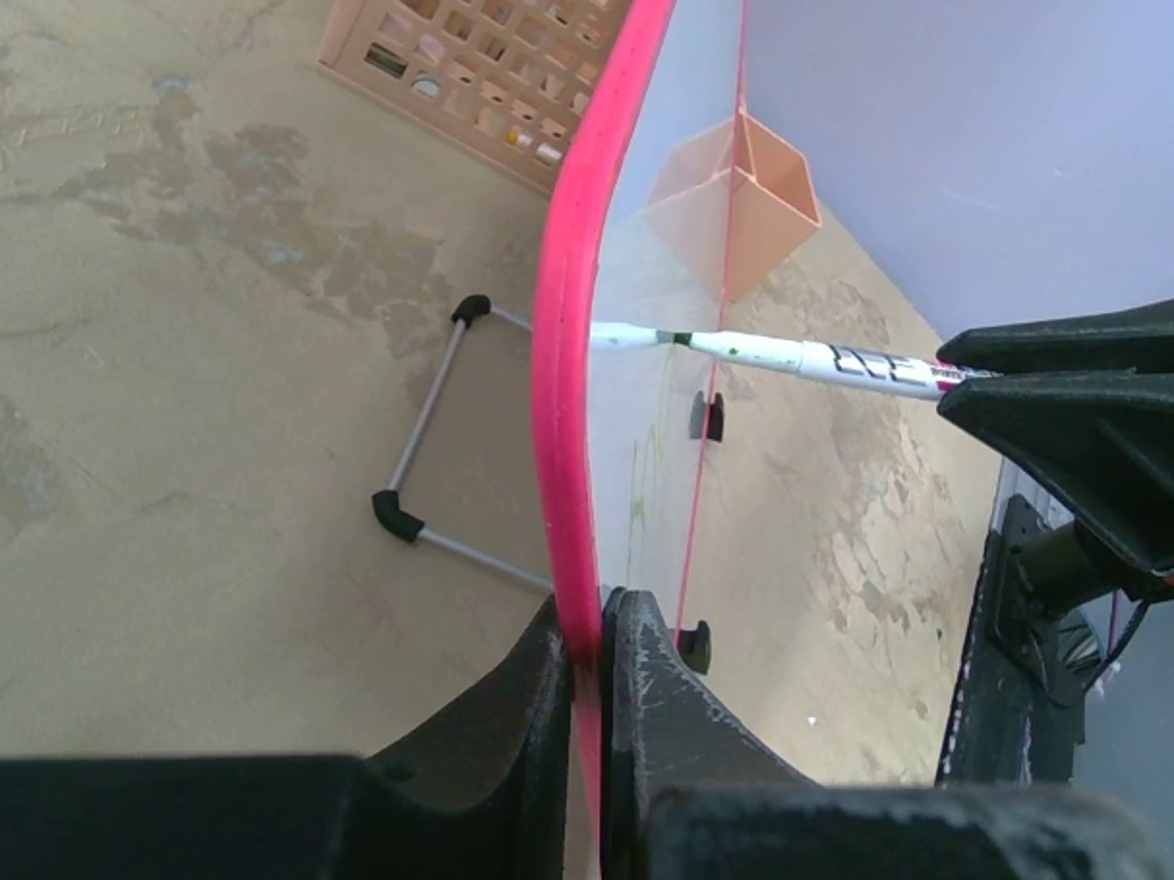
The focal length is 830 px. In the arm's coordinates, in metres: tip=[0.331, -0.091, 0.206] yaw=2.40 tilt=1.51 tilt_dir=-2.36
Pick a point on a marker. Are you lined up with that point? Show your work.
Marker: pixel (822, 362)
Spot straight below the gripper: (289, 843)
Gap right in the image ≈ 0.057 m
Gap up in the image ≈ 0.087 m
Image right, in the arm's axes = (cos(yaw), sin(yaw)) = (cos(2.40), sin(2.40)) = (-0.737, 0.675)
Image up, in the arm's axes = (-sin(yaw), cos(yaw)) = (-0.675, -0.737)
Move = gap right × image right + gap up × image up = 0.057 × (-0.737, 0.675) + 0.087 × (-0.675, -0.737) = (-0.101, -0.026) m
Goal = tip + move = (0.331, -0.091) + (-0.101, -0.026) = (0.230, -0.117) m
Distance to move = √((-0.101)² + (-0.026)²) = 0.104 m
Lined up (within 0.02 m)? 0.104 ≥ 0.02, so no
